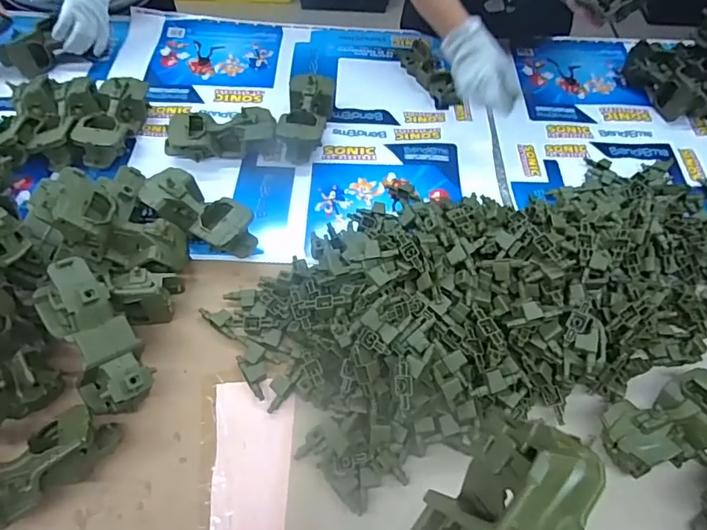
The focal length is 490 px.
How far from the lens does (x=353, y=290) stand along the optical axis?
2.046 ft

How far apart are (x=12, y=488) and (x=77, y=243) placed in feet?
0.94

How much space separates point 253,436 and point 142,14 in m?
0.86

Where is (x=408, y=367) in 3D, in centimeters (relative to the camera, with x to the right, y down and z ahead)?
(6.4, 12.0, 56.9)

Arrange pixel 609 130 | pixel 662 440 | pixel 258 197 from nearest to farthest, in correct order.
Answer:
pixel 662 440 → pixel 258 197 → pixel 609 130

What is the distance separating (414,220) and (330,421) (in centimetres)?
30.5

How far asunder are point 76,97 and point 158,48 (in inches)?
9.18

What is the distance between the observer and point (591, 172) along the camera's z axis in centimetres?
81.5

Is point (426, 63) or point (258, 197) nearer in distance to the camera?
point (258, 197)

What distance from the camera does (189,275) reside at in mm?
715

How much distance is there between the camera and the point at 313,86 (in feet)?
2.69

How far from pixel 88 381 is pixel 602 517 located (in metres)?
0.63

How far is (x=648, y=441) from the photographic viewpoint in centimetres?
54.6

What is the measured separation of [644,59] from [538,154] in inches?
11.08

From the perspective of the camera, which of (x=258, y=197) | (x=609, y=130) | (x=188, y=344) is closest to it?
(x=188, y=344)

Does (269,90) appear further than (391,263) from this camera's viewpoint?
Yes

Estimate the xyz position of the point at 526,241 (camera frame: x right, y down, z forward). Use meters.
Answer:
(0.221, -0.030, 0.625)

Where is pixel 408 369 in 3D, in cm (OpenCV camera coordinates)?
(6.4, 12.1, 56.9)

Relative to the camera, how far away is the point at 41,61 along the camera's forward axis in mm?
884

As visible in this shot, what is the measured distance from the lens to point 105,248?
63.1 cm

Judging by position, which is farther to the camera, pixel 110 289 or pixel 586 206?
pixel 586 206

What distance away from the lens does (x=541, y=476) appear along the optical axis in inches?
8.05

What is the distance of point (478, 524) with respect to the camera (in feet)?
0.69
